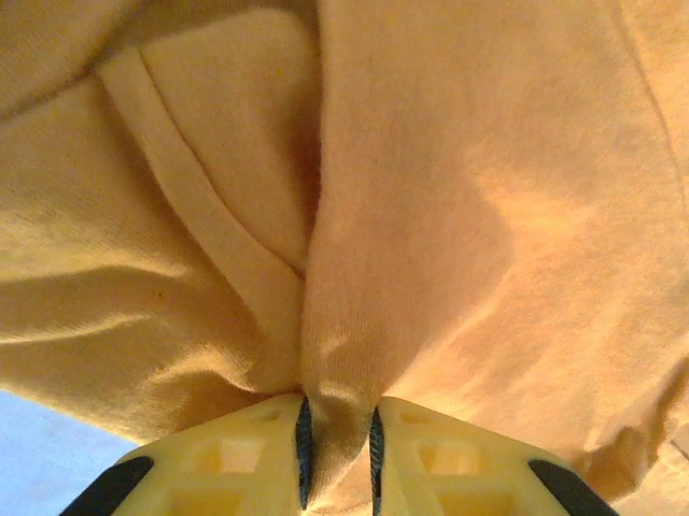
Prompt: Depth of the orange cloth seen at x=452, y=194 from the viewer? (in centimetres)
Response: approximately 9.4 centimetres

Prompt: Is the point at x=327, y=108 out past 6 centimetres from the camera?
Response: yes

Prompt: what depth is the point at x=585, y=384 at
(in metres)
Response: approximately 0.146 metres

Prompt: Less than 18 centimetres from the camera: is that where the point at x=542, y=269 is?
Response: yes

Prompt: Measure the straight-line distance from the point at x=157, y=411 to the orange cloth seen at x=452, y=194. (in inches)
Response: approximately 3.1 inches

